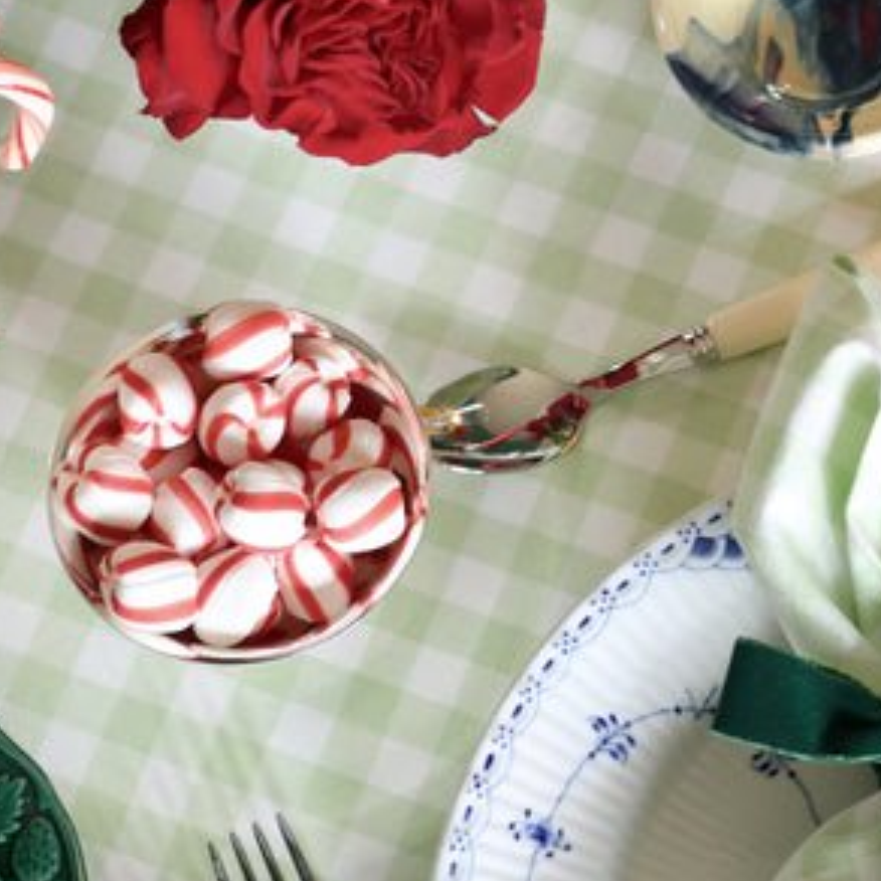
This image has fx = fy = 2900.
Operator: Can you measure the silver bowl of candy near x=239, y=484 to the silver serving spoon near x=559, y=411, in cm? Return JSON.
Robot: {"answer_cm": 8.9}
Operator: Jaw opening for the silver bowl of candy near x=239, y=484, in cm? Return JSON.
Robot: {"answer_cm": 8.5}
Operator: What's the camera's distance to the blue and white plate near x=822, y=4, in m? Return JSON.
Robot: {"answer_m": 0.716}
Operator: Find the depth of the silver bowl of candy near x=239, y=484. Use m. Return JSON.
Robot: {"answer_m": 0.634}
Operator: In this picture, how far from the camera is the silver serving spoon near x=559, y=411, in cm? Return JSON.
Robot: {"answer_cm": 69.4}
